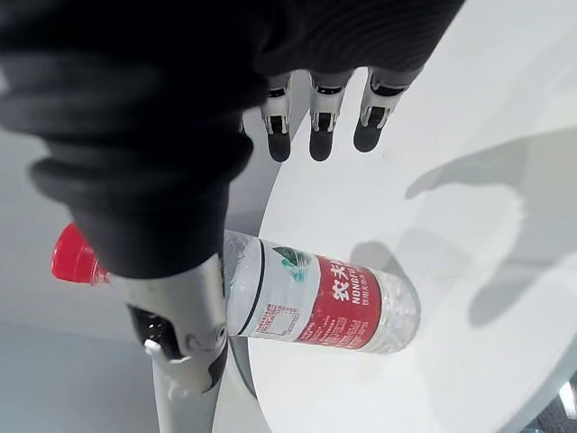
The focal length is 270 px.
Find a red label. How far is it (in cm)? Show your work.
Position in the image: (345, 315)
Endpoints: (333, 346), (354, 266)
Size in pixels = sqrt((354 - 333)**2 + (346 - 266)**2) = 83 px
Real size ~ 5.6 cm
Distance from the camera = focal length * real size / size in pixels = 270 * 5.6 / 83 = 18.2 cm
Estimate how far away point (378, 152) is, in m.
0.29
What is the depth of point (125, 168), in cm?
4.6
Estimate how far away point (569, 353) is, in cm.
11.5
